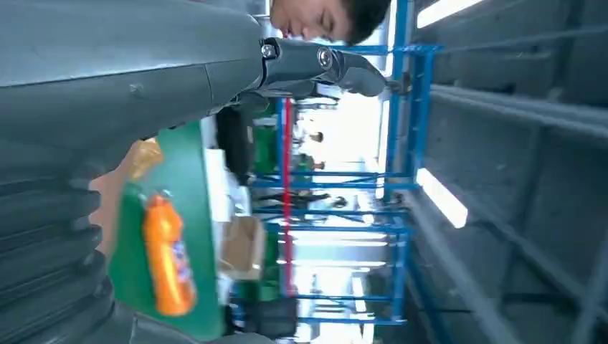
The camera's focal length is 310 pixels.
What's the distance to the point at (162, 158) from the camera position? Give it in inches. Approximately 24.9 inches.
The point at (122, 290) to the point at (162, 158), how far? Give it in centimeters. Approximately 25.8 centimeters.
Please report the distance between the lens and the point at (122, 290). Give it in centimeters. Approximately 54.2 centimeters.
